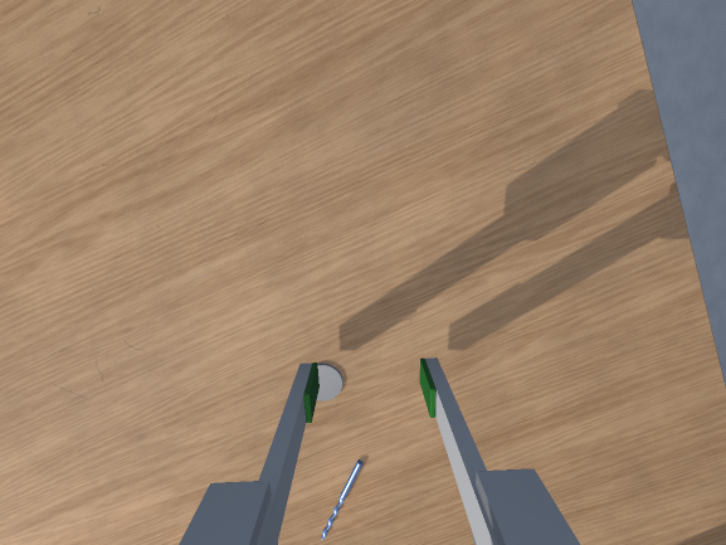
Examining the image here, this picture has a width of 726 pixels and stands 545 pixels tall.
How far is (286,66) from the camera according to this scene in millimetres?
137

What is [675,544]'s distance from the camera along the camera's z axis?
0.193 meters

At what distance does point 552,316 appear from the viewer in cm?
16.1

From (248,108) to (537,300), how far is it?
16.6cm

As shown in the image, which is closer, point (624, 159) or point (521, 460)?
point (624, 159)

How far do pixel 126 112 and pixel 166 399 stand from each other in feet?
0.480

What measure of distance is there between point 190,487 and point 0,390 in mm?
116

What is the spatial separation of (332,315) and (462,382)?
7.9 centimetres

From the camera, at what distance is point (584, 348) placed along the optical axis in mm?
164

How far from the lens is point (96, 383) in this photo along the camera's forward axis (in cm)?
17.6

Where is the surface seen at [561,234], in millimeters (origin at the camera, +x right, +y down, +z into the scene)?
(97, -18, 151)

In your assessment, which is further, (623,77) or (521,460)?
(521,460)

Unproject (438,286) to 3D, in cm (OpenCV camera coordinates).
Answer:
(3.8, 0.7, 15.8)

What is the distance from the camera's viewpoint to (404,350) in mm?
167

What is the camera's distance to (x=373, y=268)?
0.157 metres

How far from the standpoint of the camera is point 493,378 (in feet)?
0.557
